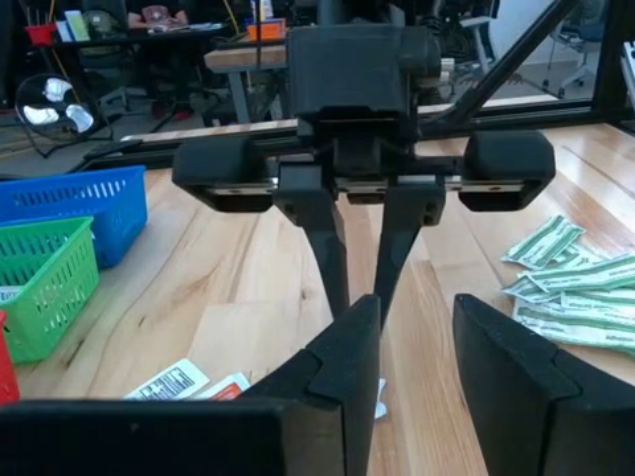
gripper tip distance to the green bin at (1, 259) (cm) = 38.5
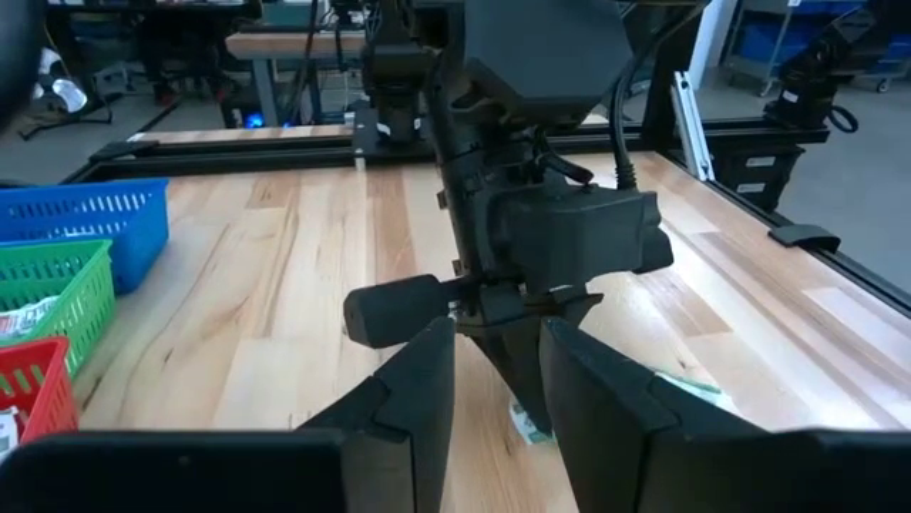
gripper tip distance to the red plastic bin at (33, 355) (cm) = 26.1
